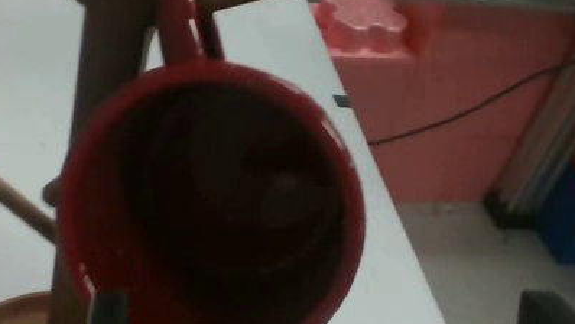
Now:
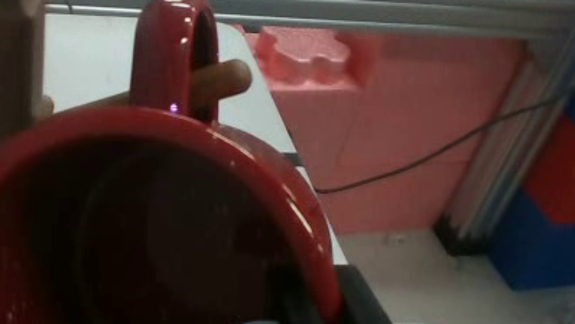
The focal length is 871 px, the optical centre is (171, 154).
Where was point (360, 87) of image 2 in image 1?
[415, 56]
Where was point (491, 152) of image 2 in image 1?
[543, 126]
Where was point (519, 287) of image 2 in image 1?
[565, 261]
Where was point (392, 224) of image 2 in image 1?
[442, 195]
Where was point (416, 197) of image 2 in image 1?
[467, 169]
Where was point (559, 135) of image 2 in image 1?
out of view
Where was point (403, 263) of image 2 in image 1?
[451, 232]
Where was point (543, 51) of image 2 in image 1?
out of view
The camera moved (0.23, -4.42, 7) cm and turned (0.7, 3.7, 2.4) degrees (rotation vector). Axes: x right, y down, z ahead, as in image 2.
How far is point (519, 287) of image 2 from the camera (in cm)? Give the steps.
Match in image 1: (565, 261)
Lens distortion: small
Without the rotation = (565, 261) rotated by (-0.7, -3.7, -2.4) degrees = (504, 254)
Parallax in y = 254 − 287 = -33 px
Pixels from centre = 254 − 154 = 100 px
Depth = (focal length × move down − pixels from centre × move ahead) ÷ parallax = (871 × (-4.42) − 100 × 7) ÷ (-33) = (-3849.82 − 700) ÷ (-33) = -4549.82 ÷ (-33) = 137.9 cm
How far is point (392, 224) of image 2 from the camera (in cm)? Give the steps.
Match in image 1: (442, 195)
Lens distortion: small
Without the rotation = (442, 195) rotated by (-0.7, -3.7, -2.4) degrees = (383, 195)
Parallax in y = 195 − 224 = -29 px
Pixels from centre = 195 − 154 = 41 px
Depth = (focal length × move down − pixels from centre × move ahead) ÷ parallax = (871 × (-4.42) − 41 × 7) ÷ (-29) = (-3849.82 − 287) ÷ (-29) = -4136.82 ÷ (-29) = 142.6 cm
